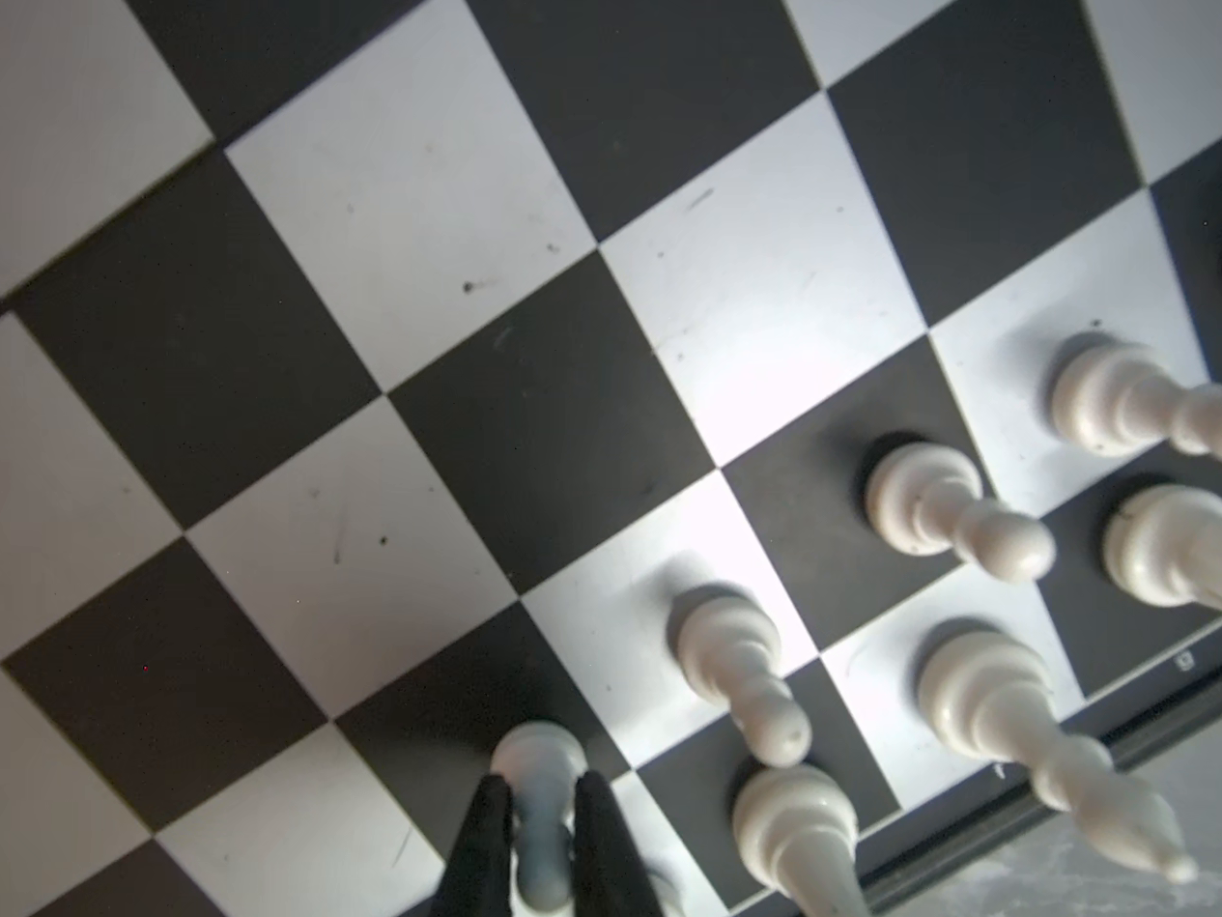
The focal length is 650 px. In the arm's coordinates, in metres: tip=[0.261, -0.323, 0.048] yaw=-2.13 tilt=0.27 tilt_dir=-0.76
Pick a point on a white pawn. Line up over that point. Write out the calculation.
White pawn: at (539, 837)
Where the gripper would land: (541, 817)
Offset right in the image ≈ -0.001 m
Offset up in the image ≈ 0.002 m
Image right, in the arm's axes = (cos(yaw), sin(yaw)) = (cos(-2.13), sin(-2.13)) = (-0.531, -0.848)
Image up, in the arm's axes = (-sin(yaw), cos(yaw)) = (0.848, -0.531)
Move = offset right × image right + offset up × image up = -0.001 × (-0.531, -0.848) + 0.002 × (0.848, -0.531) = (0.002, 0.000) m
Goal = tip + move = (0.261, -0.323) + (0.002, 0.000) = (0.263, -0.323) m
Length of the move = √(0.002² + 0.000²) = 0.002 m
Already lined up (within 0.02 m)? 0.002 < 0.02, so yes
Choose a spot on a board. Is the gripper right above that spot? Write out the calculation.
Board: at (343, 274)
Where the gripper would land: (541, 817)
Offset right in the image ≈ -0.027 m
Offset up in the image ≈ 0.072 m
Image right, in the arm's axes = (cos(yaw), sin(yaw)) = (cos(-2.13), sin(-2.13)) = (-0.531, -0.848)
Image up, in the arm's axes = (-sin(yaw), cos(yaw)) = (0.848, -0.531)
Move = offset right × image right + offset up × image up = -0.027 × (-0.531, -0.848) + 0.072 × (0.848, -0.531) = (0.075, -0.015) m
Goal = tip + move = (0.261, -0.323) + (0.075, -0.015) = (0.336, -0.338) m
Length of the move = √(0.075² + (-0.015)²) = 0.076 m
Lined up (within 0.02 m)? 0.076 ≥ 0.02, so no
